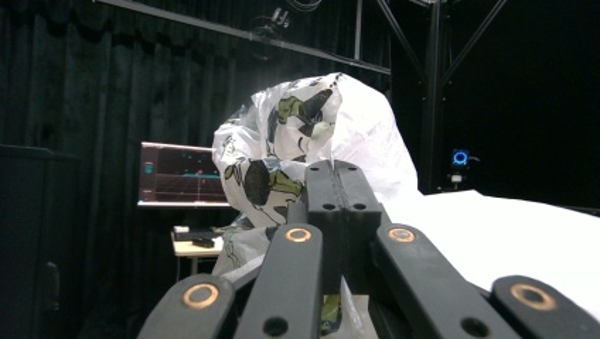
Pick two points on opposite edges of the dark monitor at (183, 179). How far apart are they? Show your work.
Real span ≈ 33.9 cm
Edge pixels: (183, 146), (183, 206)
Span in pixels = 206 − 146 = 60 px
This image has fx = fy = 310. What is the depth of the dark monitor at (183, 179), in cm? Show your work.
Distance from the camera = focal length × real span / span in pixels = 310 × 33.9 / 60 = 175.2 cm
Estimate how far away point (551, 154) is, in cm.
110.4
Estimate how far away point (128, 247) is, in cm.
180.5
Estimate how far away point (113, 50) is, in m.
1.794
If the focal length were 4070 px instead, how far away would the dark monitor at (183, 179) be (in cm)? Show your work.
Distance from the camera = focal length × real span / span in pixels = 4070 × 33.9 / 60 = 2299.6 cm
